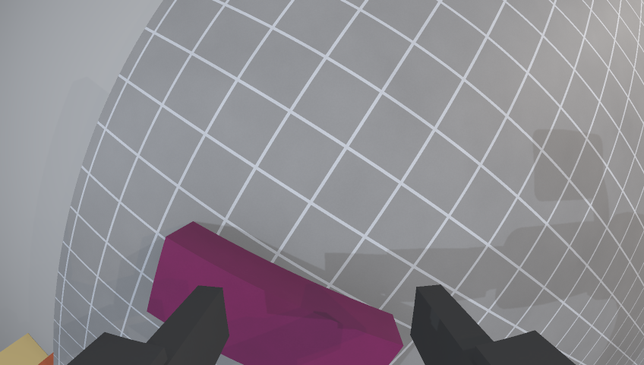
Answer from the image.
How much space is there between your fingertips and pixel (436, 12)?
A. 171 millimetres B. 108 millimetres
A. 171 millimetres
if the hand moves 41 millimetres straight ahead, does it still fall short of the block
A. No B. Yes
A. No
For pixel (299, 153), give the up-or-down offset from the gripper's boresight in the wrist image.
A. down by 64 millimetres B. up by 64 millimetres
B. up by 64 millimetres
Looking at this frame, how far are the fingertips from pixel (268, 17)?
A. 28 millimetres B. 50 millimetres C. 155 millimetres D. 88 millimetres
C. 155 millimetres
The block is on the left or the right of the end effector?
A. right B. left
B. left
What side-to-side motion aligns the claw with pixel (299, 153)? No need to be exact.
left by 11 millimetres
